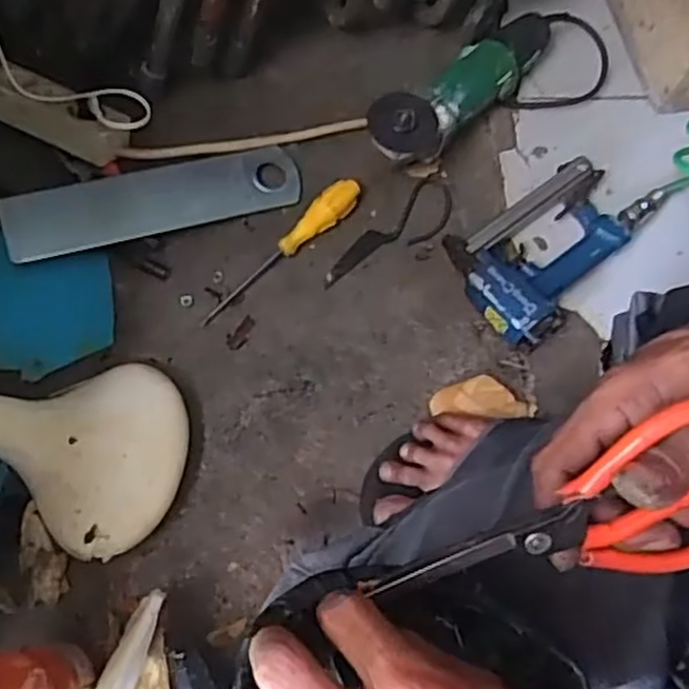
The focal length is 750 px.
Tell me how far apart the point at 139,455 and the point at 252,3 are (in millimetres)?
473

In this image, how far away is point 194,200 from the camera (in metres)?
0.775

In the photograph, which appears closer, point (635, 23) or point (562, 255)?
point (562, 255)

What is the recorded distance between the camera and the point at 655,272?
0.830m

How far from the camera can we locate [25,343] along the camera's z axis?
2.305ft

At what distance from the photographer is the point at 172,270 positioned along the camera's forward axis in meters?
0.761

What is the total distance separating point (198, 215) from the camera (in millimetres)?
772

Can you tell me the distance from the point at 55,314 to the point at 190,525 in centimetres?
24.5

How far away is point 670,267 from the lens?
0.831m

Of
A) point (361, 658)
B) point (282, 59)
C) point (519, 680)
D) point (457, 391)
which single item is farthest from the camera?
point (282, 59)

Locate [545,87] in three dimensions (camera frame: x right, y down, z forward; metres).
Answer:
(0.229, -0.295, 0.881)

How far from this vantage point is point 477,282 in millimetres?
757

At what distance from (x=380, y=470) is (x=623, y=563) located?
1.176ft

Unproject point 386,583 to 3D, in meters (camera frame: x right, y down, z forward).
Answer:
(0.018, 0.107, 0.335)

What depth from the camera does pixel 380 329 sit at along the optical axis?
76.9 cm

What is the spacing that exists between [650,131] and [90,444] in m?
0.693

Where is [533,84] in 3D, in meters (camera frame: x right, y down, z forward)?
(0.216, -0.300, 0.883)

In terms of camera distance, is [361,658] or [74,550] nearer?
[361,658]

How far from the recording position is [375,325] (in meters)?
0.771

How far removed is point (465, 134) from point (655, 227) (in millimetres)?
230

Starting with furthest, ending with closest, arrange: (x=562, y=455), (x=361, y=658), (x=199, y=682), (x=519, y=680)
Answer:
(x=199, y=682) → (x=562, y=455) → (x=519, y=680) → (x=361, y=658)

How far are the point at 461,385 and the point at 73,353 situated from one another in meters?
0.385

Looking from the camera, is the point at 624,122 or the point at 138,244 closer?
the point at 138,244
